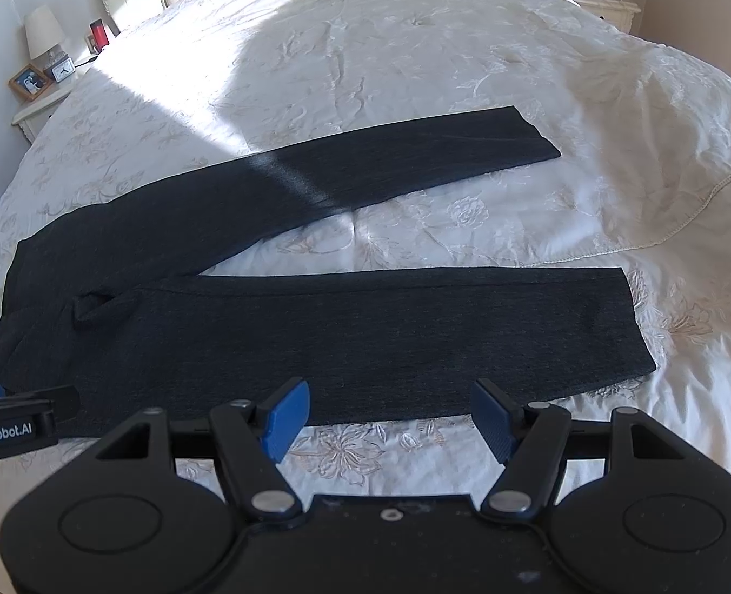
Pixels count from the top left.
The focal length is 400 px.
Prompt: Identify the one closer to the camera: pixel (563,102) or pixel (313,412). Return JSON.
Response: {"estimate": "pixel (313,412)"}

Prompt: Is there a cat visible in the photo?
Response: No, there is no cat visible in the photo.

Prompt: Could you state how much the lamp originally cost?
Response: The original cost of the lamp cannot be determined from the photo.

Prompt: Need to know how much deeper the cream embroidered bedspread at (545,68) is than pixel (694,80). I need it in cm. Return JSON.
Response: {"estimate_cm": 20.7}

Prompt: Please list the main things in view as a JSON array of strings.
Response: ["dark trousers", "light embroidered bedspread", "black gripper with blue finger pads", "lamp", "framed picture", "small clock", "red object", "white bedside table"]

